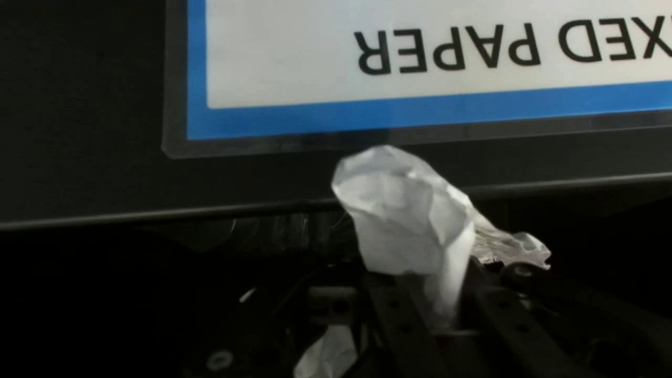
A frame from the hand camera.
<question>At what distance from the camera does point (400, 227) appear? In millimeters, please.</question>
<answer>119 mm</answer>
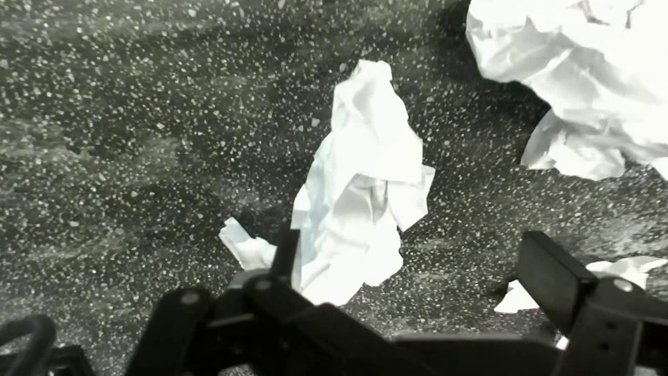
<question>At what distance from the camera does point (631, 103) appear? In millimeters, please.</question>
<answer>182 mm</answer>
